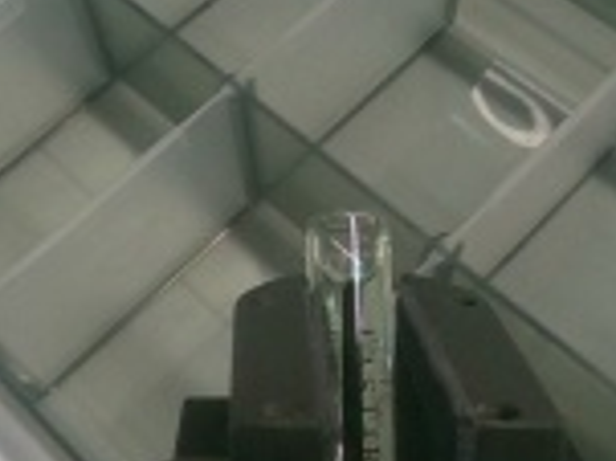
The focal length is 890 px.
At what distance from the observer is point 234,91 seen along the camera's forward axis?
0.160 m

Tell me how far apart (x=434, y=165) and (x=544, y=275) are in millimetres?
34

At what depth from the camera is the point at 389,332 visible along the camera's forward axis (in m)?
0.095

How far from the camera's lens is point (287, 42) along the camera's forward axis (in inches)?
6.49

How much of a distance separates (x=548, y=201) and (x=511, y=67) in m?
0.042

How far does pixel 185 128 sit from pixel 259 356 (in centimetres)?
7.8

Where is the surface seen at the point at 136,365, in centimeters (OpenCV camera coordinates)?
(-3.5, 2.8, 17.9)

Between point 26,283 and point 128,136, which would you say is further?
point 128,136

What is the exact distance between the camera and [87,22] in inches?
7.57

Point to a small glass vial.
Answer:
(348,275)

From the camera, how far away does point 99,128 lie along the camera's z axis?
206 millimetres

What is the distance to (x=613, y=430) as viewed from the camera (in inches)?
5.50

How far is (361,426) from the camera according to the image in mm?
90

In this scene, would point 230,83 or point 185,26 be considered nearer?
point 230,83

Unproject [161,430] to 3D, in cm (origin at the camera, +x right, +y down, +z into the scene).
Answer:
(-2.9, 4.0, 17.3)

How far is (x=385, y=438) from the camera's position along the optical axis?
92 millimetres

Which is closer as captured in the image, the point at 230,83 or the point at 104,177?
the point at 230,83
